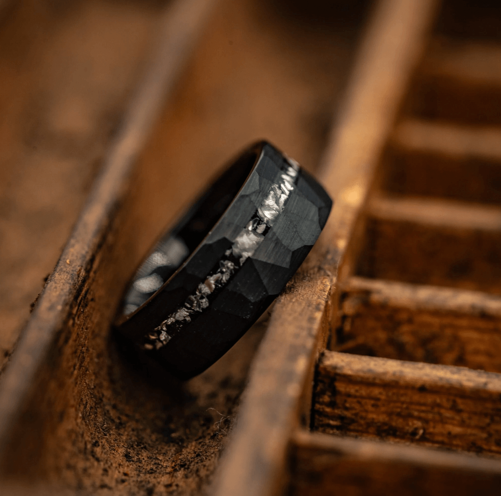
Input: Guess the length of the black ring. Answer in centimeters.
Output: ~2 cm
